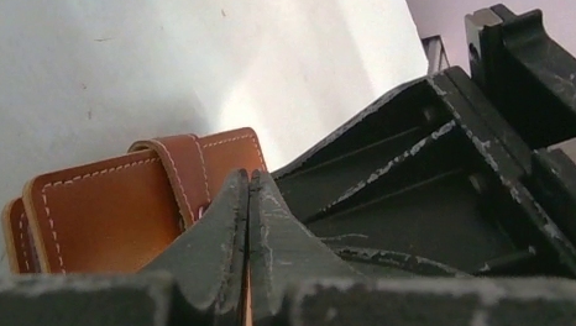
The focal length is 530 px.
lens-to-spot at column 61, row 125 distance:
15.0 cm
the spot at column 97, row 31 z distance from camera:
16.6 cm
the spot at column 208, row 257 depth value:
8.5 cm
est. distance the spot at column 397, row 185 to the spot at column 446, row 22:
51.2 cm
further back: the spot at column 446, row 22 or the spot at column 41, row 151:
the spot at column 446, row 22
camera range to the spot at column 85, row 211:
13.0 cm
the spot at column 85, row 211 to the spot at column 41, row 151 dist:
2.7 cm
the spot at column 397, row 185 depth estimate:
14.8 cm
